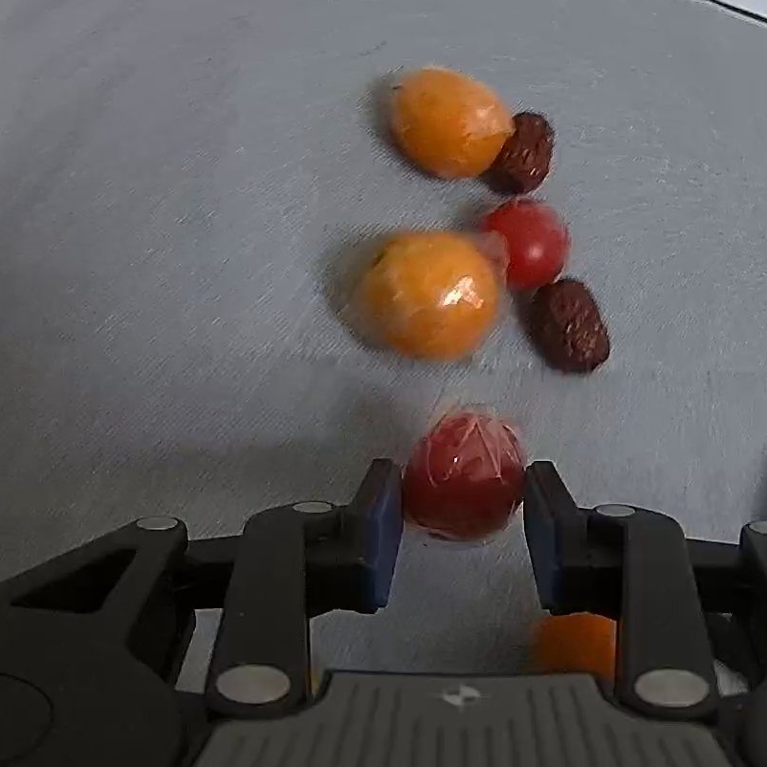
Of two statements, 'the red tomato seen at column 533, row 230 is left of the centre' and 'the red tomato seen at column 533, row 230 is right of the centre', which is true, the second or the first? Answer in JSON.
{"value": "the second"}
If the red tomato seen at column 533, row 230 were shoved to the right across the picture, would it head toward the middle or the edge? Answer in JSON.
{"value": "the edge"}
